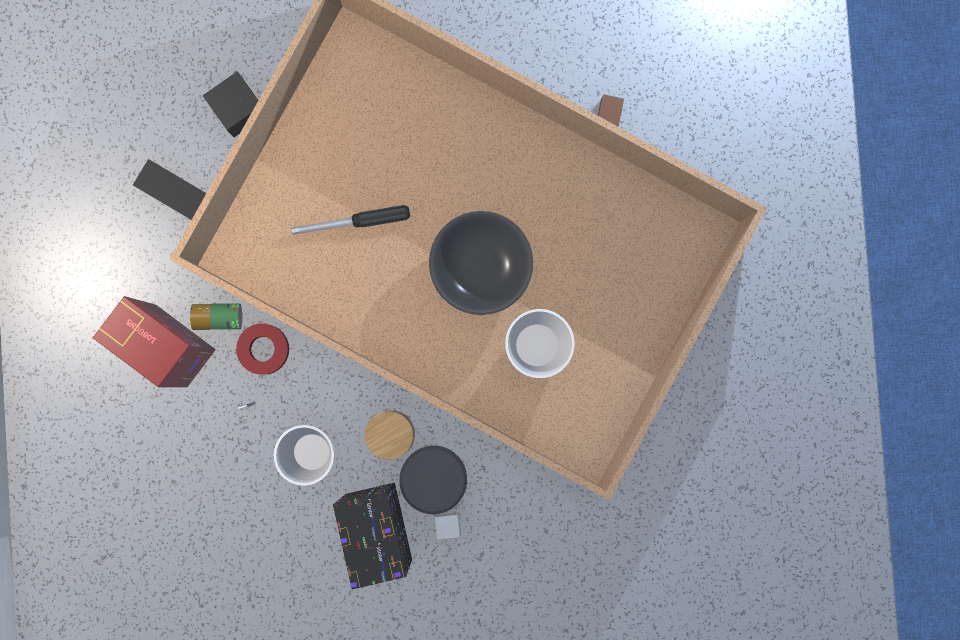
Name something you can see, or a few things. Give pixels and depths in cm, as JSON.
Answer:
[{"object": "cup", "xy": [303, 455], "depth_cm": 180.9}, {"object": "box", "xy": [154, 343], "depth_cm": 164.8}]

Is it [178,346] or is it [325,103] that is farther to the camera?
[325,103]

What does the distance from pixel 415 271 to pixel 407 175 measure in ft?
0.41

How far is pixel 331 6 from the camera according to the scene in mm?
1780

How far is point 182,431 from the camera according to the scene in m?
1.81

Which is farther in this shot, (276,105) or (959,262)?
(959,262)

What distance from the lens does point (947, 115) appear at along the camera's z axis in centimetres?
268.2

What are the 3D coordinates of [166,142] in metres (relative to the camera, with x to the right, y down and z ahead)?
(-0.404, -0.229, 1.831)

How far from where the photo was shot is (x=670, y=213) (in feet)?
6.00

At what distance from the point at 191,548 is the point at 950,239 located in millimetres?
1583

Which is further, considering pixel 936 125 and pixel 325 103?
pixel 936 125

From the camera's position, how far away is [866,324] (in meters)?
1.83

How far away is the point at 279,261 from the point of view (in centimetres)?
182.2

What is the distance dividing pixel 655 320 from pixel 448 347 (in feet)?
0.88

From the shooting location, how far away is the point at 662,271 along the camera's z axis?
1.82 m

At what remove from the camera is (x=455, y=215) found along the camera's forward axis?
71.89 inches

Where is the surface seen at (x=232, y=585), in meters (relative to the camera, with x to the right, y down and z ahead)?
(-0.314, 0.337, 1.804)

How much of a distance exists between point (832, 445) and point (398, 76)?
0.73m
